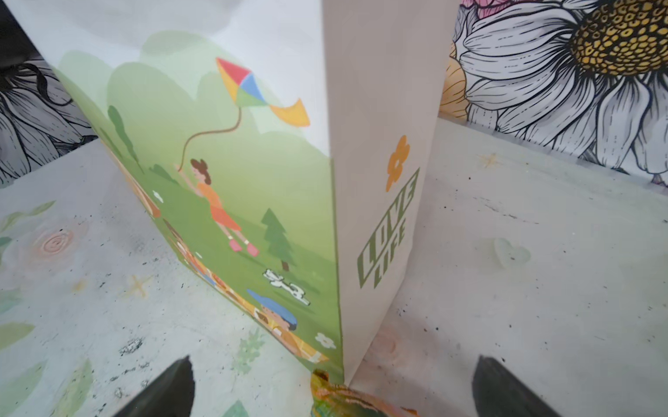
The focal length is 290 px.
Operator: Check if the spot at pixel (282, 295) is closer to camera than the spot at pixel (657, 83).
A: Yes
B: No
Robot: A
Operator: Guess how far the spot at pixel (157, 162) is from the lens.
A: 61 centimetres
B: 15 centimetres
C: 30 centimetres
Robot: B
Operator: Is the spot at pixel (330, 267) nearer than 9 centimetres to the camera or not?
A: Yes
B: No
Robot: B
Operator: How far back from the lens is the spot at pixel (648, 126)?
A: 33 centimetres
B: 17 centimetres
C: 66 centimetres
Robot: A
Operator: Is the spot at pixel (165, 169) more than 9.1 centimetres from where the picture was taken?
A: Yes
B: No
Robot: A
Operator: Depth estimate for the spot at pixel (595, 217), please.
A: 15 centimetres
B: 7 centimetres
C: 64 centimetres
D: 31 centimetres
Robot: D
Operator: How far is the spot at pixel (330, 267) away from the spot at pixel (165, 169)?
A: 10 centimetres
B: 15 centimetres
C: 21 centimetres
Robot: A
